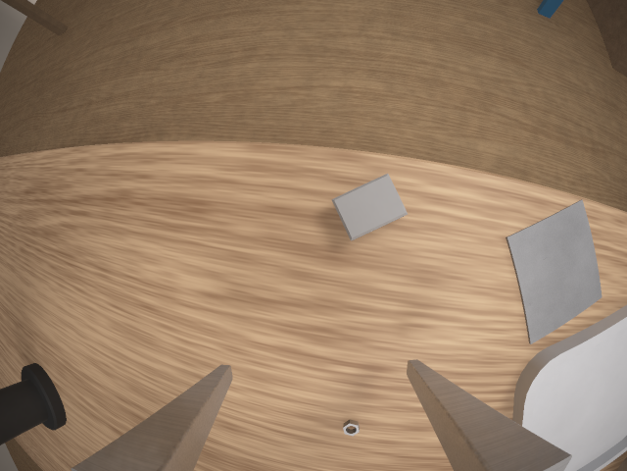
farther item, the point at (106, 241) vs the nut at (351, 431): the point at (106, 241)
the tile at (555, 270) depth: 13.7 centimetres
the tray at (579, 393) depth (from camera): 12.7 centimetres
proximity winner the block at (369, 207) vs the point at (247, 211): the block at (369, 207)
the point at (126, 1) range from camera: 106.0 centimetres
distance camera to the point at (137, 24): 102.3 centimetres
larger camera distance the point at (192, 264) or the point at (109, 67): the point at (109, 67)
